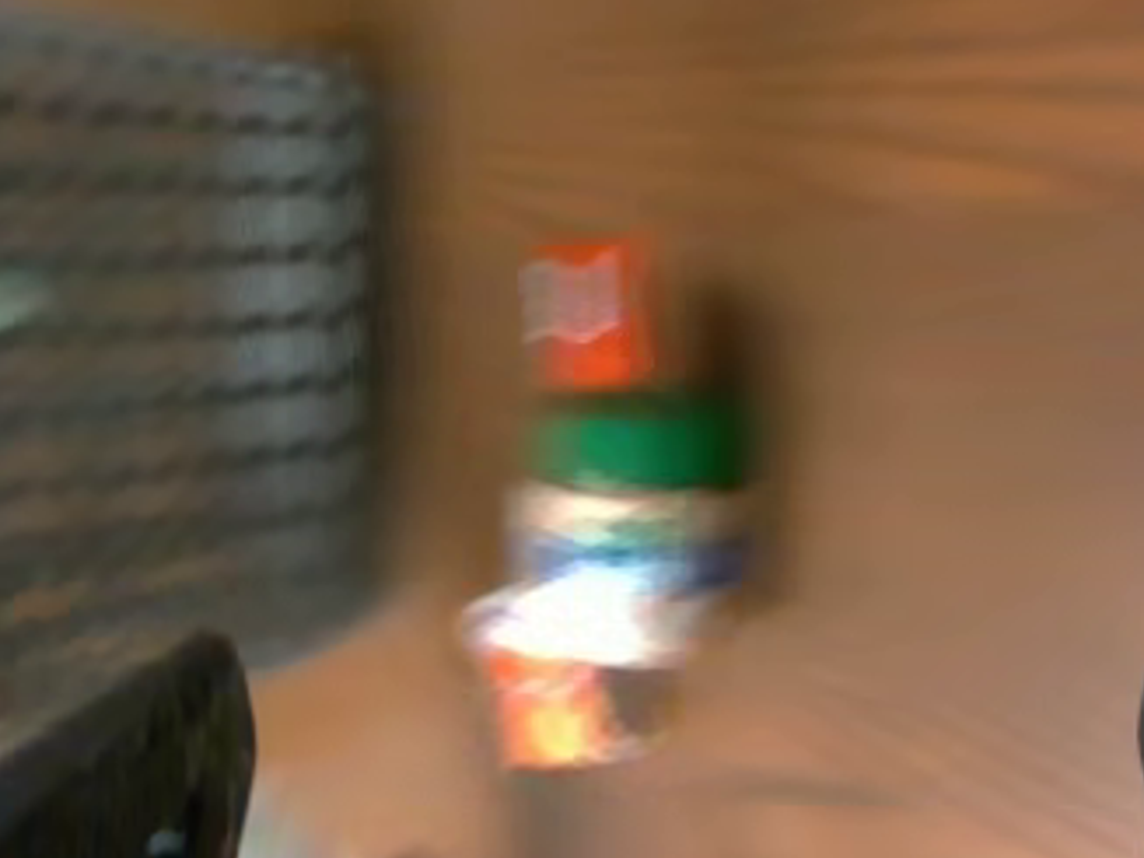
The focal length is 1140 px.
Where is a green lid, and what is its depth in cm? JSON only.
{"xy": [620, 439], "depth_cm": 36.7}
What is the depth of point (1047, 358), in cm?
29.2
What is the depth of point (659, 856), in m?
0.451
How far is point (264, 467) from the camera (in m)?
0.618
